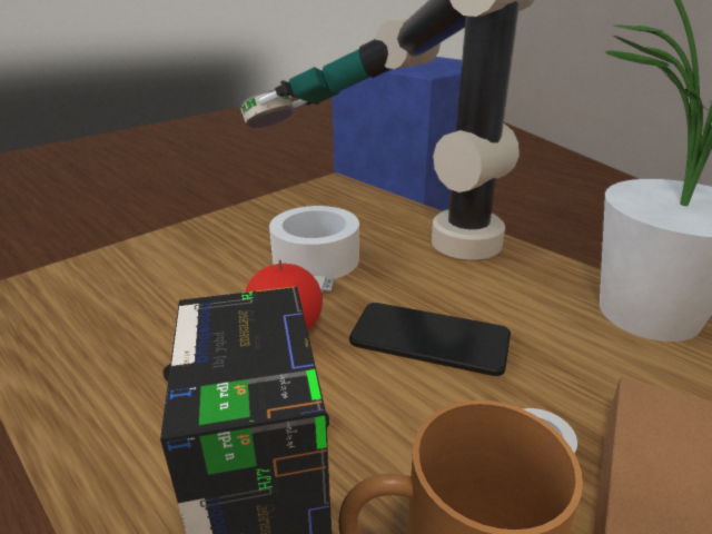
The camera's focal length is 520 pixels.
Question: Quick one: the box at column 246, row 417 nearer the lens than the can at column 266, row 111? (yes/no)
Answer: yes

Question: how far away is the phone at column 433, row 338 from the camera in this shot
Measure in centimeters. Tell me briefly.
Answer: About 49.0 cm.

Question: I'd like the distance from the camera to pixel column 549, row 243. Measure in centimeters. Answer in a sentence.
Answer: Its depth is about 266.9 cm.

